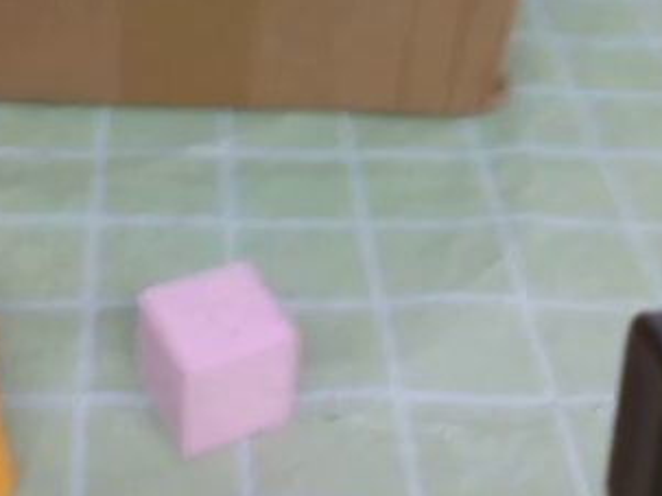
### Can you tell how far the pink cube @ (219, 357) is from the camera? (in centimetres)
Maybe 36.7 cm.

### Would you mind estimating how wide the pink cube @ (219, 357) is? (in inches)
Around 1.8 in across.

